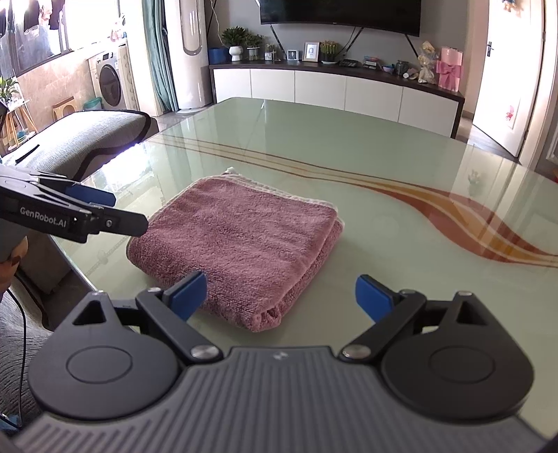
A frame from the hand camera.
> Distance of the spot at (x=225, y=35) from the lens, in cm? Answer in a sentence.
The spot at (x=225, y=35) appears at a camera distance of 178.7cm.
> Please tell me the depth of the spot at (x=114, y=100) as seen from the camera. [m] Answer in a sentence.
The z-distance from the camera to the spot at (x=114, y=100) is 2.192m.
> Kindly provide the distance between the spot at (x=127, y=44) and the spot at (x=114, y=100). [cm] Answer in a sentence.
The distance separating the spot at (x=127, y=44) and the spot at (x=114, y=100) is roughly 67.3cm.
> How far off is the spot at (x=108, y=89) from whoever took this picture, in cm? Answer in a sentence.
The spot at (x=108, y=89) appears at a camera distance of 212.4cm.
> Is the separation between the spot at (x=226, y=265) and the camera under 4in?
No
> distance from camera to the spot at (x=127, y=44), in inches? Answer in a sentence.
In this image, the depth of the spot at (x=127, y=44) is roughly 69.5in.
